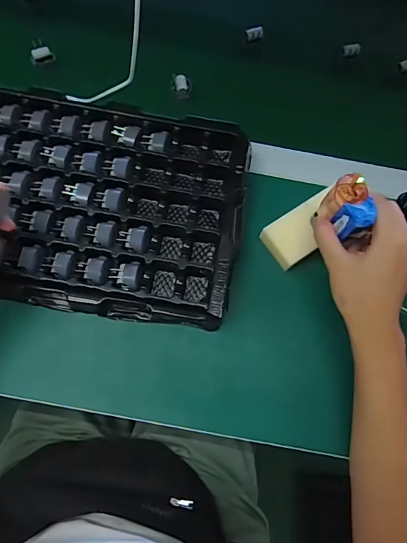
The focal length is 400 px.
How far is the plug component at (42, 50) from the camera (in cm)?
49.8
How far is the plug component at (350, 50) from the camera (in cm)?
52.8
